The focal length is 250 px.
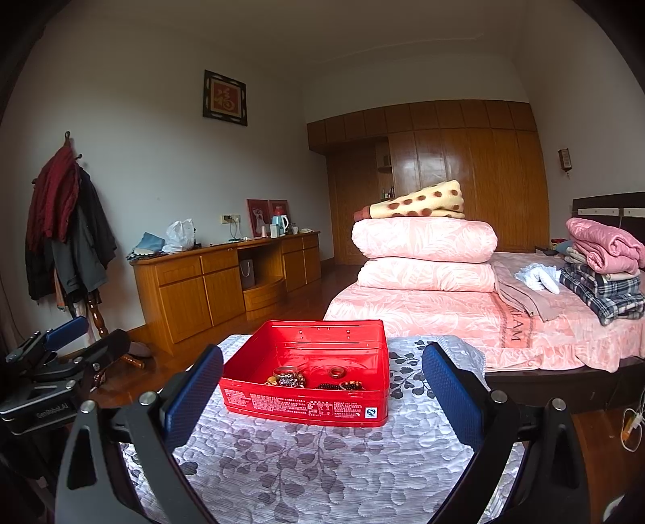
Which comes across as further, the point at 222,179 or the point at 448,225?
the point at 222,179

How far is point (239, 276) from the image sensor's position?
2.038 metres

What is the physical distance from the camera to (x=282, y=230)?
2.638 m

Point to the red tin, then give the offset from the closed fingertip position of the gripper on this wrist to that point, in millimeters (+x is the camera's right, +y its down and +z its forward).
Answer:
(306, 407), offset (-22, 140, 166)

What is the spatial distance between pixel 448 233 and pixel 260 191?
2512 mm

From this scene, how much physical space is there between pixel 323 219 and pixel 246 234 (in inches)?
72.44

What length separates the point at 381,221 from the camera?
1083 mm

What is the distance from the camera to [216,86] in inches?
80.23

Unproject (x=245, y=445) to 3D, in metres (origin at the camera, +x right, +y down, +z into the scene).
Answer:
(-0.101, 0.225, 0.259)

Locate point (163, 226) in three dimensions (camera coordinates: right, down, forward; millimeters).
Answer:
(-1376, -417, 1804)

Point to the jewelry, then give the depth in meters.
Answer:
[290, 379], 0.403 meters

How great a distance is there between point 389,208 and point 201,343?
1546 mm

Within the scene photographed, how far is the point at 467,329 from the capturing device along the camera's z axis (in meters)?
0.735

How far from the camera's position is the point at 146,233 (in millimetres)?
1583

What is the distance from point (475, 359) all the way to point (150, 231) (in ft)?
7.350

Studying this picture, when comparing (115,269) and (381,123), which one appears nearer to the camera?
(115,269)

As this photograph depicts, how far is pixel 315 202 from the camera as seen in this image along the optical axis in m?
4.041

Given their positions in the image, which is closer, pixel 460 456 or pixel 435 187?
pixel 460 456

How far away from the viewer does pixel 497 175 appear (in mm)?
2565
